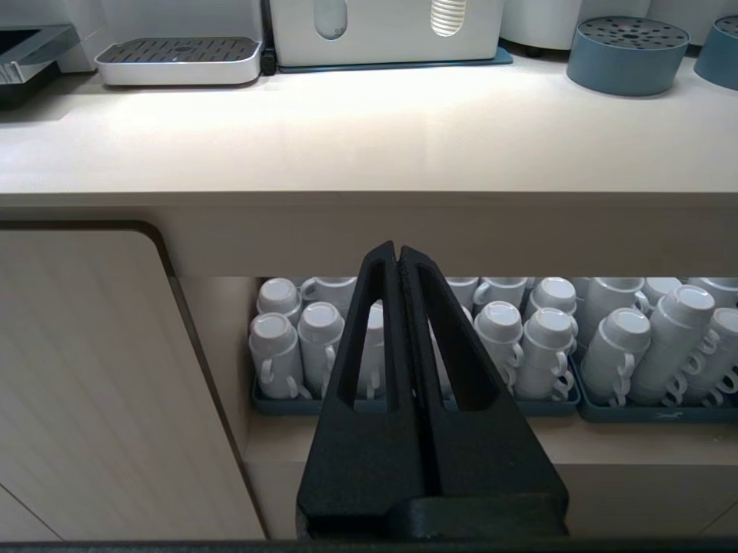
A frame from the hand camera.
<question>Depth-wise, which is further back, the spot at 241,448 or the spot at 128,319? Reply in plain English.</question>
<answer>It would be the spot at 241,448.</answer>
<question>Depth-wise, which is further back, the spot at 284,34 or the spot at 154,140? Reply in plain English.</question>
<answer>It would be the spot at 284,34.</answer>
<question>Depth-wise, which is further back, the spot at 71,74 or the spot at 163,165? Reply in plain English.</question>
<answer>It would be the spot at 71,74.</answer>
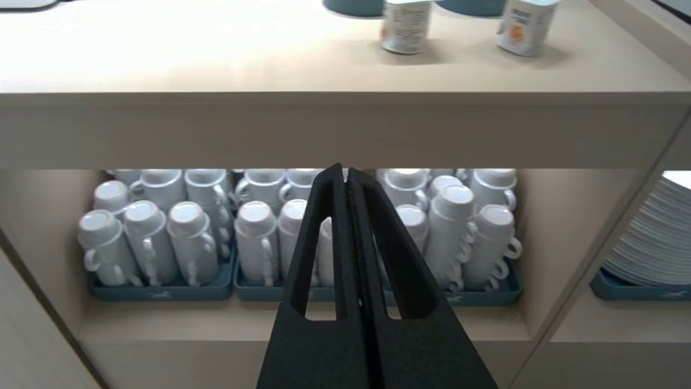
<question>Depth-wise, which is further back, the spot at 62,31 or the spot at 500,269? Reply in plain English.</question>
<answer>It would be the spot at 500,269.</answer>
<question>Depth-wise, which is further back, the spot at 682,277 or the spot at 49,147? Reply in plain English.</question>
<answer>It would be the spot at 682,277.</answer>
